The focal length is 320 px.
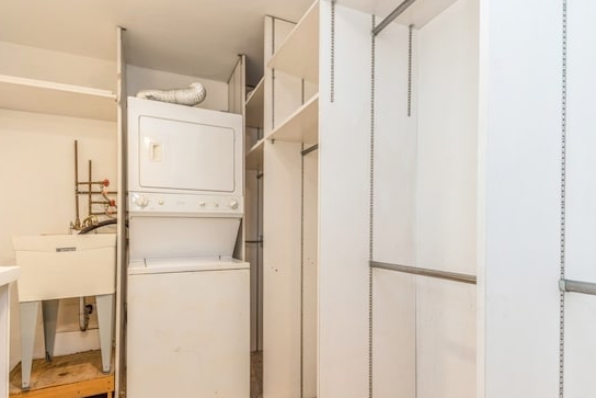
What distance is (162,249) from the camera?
2.05 m

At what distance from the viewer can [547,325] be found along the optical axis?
2.56 ft

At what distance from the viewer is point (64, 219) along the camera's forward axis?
2.40 m

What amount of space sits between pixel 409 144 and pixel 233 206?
1.20m

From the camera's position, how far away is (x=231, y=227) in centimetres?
223

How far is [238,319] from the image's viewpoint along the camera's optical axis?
6.69ft

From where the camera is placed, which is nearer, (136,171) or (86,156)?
(136,171)

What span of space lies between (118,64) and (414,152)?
1961mm

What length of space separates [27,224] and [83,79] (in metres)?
1.21

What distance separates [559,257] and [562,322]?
0.16 meters

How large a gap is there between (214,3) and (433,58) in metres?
1.34

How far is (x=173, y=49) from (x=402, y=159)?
1990 mm

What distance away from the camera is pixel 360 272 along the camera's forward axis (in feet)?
4.42

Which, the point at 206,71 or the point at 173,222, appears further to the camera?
the point at 206,71

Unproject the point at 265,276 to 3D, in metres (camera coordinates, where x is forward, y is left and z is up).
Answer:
(2.07, 0.22, -0.51)

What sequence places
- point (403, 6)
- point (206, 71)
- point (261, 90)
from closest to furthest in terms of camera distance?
point (403, 6) < point (261, 90) < point (206, 71)

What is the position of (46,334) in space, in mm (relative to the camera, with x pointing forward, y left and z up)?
(2161, 1805, -975)

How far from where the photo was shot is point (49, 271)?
6.10 feet

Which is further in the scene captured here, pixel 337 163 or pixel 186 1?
pixel 186 1

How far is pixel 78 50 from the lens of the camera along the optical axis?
8.02ft

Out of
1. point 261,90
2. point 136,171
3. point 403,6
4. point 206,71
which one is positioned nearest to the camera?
point 403,6

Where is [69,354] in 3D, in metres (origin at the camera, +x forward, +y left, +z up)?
(2.29, 1.74, -1.18)

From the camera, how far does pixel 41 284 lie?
6.04 feet
